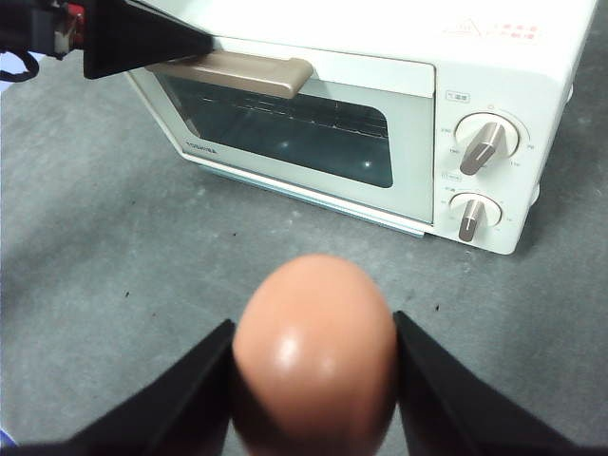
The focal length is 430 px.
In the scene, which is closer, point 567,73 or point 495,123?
point 567,73

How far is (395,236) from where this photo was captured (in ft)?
1.348

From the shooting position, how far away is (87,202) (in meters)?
0.525

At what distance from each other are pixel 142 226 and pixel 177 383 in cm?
43.4

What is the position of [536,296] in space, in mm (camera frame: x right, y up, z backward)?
(183, -57, -351)

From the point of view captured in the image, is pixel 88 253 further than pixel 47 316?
Yes

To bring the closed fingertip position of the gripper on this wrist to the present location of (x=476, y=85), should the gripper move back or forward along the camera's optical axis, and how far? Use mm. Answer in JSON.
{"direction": "forward", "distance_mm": 108}

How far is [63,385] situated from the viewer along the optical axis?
1.304 feet

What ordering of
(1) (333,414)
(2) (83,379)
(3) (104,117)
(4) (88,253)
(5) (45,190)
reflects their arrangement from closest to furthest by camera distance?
(1) (333,414) < (2) (83,379) < (4) (88,253) < (5) (45,190) < (3) (104,117)

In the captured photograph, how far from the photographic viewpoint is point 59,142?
1.989 ft

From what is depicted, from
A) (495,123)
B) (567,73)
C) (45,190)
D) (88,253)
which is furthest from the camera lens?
(45,190)

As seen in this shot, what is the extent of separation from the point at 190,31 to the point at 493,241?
26.9 centimetres

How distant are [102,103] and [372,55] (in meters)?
0.530

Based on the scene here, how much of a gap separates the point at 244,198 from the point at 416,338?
15.40 inches

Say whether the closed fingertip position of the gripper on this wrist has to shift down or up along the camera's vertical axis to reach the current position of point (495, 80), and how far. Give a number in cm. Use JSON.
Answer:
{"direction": "up", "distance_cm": 10.6}

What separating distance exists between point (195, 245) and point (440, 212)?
0.835 ft

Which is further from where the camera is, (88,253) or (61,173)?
(61,173)

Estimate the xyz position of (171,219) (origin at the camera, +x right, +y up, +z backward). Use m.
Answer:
(-0.158, 0.008, -0.482)

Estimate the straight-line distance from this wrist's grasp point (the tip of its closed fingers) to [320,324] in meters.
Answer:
0.036

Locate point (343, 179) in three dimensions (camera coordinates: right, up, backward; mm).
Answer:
(28, 42, -380)

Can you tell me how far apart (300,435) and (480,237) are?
11.59 inches

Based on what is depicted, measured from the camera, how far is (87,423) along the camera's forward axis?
0.373 meters

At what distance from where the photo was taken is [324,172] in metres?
0.389

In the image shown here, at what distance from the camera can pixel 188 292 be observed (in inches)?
16.72

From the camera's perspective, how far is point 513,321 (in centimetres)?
34.4

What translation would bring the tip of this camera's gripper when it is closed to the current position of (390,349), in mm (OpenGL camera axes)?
(17, 2, 27)

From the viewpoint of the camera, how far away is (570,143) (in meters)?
0.427
